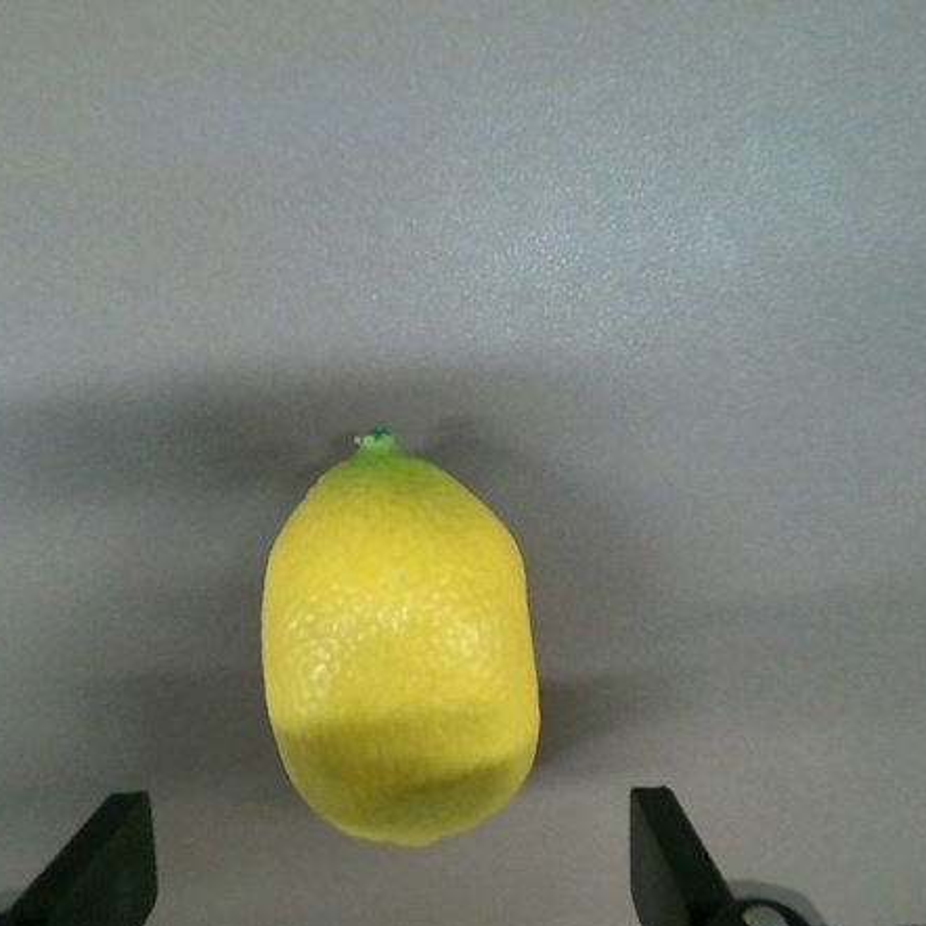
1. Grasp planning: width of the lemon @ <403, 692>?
My estimate is 5 cm.
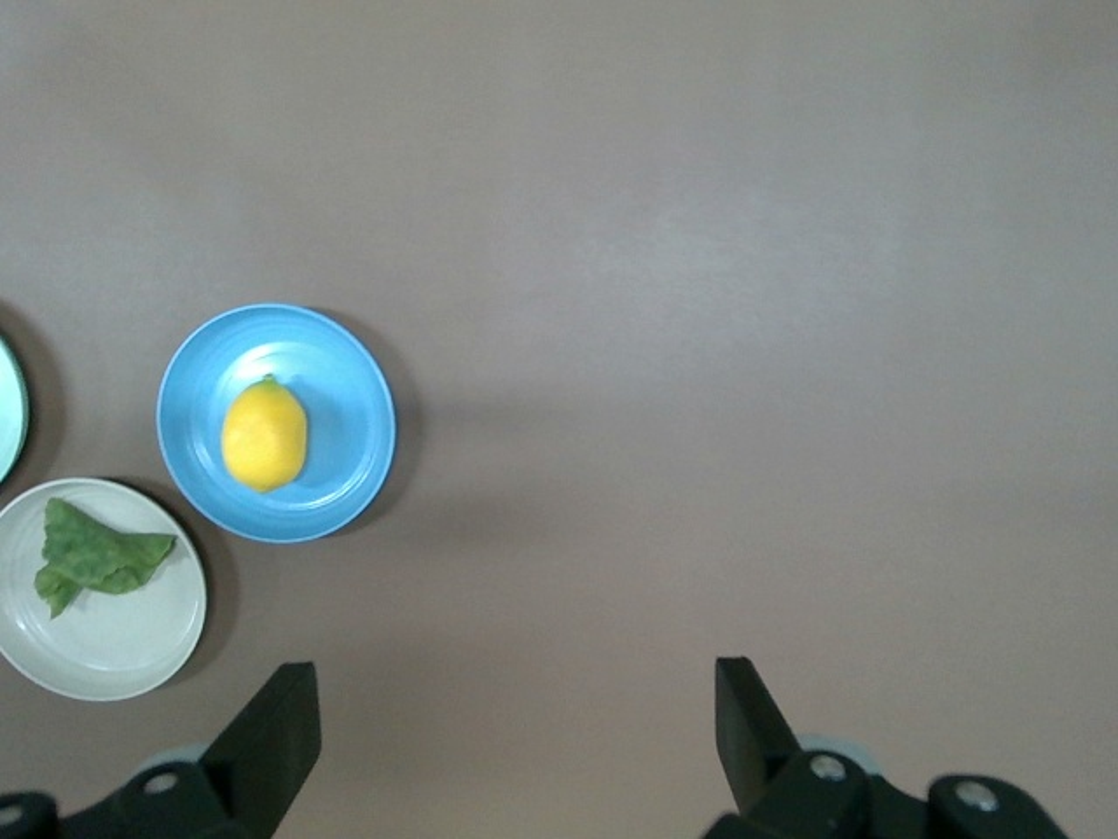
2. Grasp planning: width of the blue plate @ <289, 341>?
My estimate is 20 cm.
